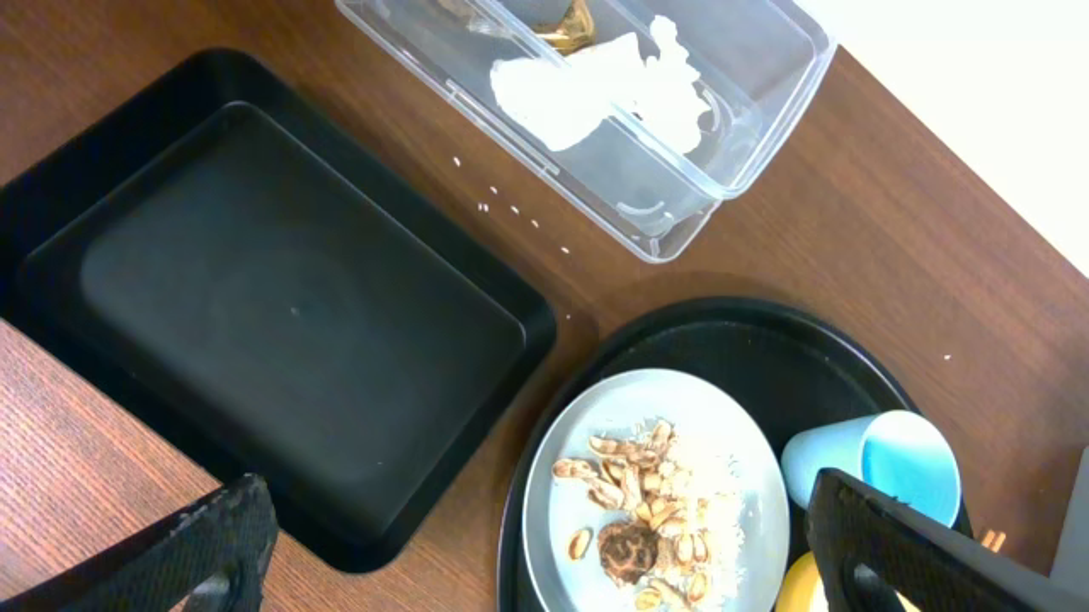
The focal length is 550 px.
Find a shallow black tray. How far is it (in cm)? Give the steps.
Location: (240, 277)
Endpoints: (68, 143), (474, 449)
Apparent size = √((474 − 68)² + (449 − 143)²) = 508 px
Physical size ≈ 27.4 cm
Depth = focal length × physical size ÷ apparent size = 550 × 27.4 ÷ 508 = 29.7 cm
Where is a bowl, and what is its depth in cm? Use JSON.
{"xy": [644, 396], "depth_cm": 37.1}
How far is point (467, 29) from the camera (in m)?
0.39
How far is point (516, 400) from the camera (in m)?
0.36
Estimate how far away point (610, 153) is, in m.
0.38
